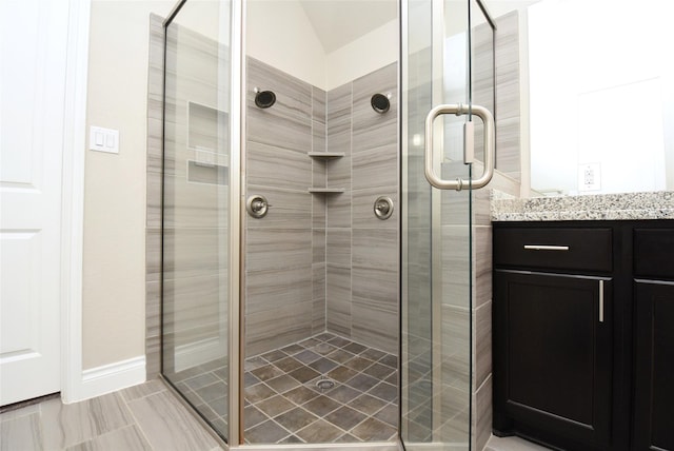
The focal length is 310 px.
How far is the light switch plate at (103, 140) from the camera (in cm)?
145.2
